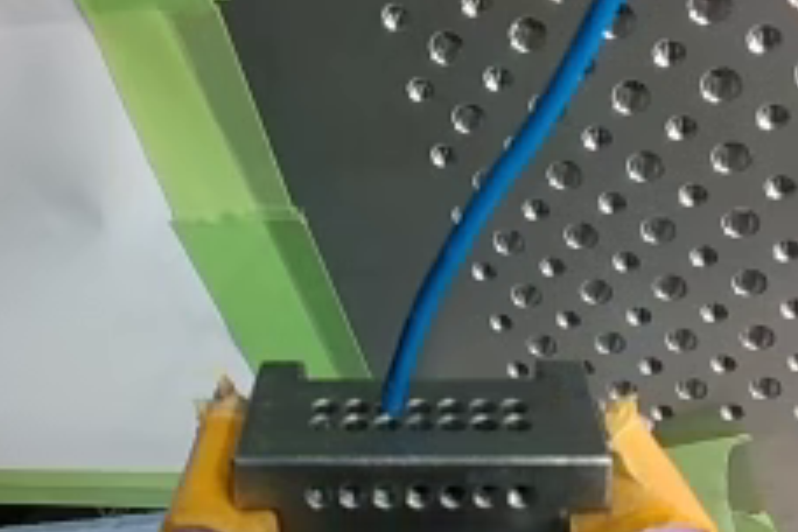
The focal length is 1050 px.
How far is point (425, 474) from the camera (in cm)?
10.8
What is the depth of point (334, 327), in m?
0.336
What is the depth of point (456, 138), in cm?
27.1
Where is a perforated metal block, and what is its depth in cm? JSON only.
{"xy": [463, 474], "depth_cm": 10.8}
